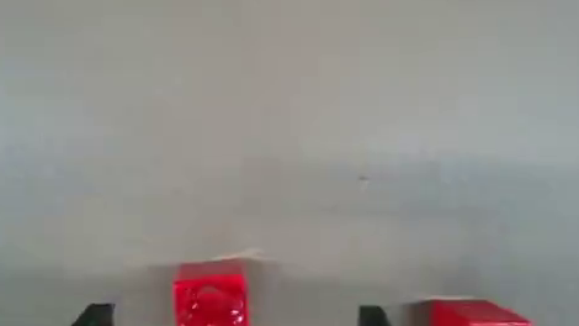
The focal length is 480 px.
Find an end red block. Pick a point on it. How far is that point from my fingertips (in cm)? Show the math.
Where the fingertips would meet: pixel (238, 317), depth ≈ 15.6 cm
End red block: pixel (213, 315), depth ≈ 19.5 cm
Ahead = object depth - fingertip depth = 19.5 - 15.6 = 3.9 cm
Right of the fingertips ≈ -1.2 cm
Down from the fingertips ≈ 1.2 cm
Straight-line distance = √(ahead² + right² + down²) = √(3.9² + (-1.2)² + 1.2²) = 4.3 cm
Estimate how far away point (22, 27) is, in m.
0.234
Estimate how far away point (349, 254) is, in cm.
24.5
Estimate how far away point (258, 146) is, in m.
0.242
